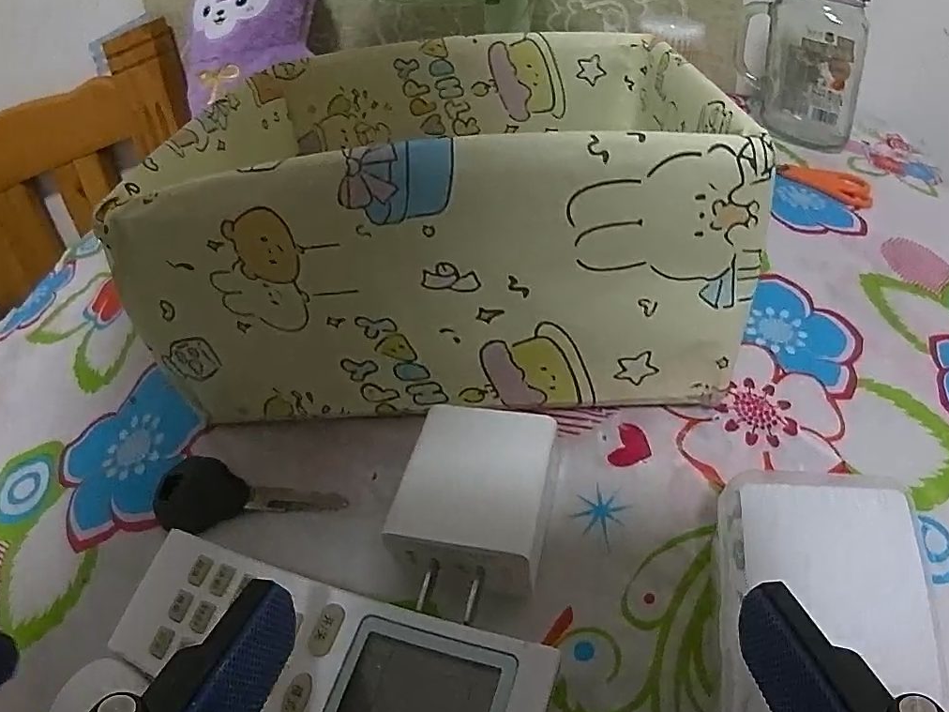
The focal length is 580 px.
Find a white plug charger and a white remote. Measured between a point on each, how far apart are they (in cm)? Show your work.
White plug charger: pixel (471, 506), depth ≈ 15.0 cm
White remote: pixel (429, 709), depth ≈ 11.9 cm
Difference in the image plane ≈ 4.4 cm
Depth difference = 15.0 − 11.9 = 3.1 cm
Straight-line distance = √(difference in the image plane² + depth difference²) = √(4.4² + 3.1²) = 5.4 cm
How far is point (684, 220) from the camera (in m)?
0.139
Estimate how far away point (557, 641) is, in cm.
14.7
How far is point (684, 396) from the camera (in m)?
0.190
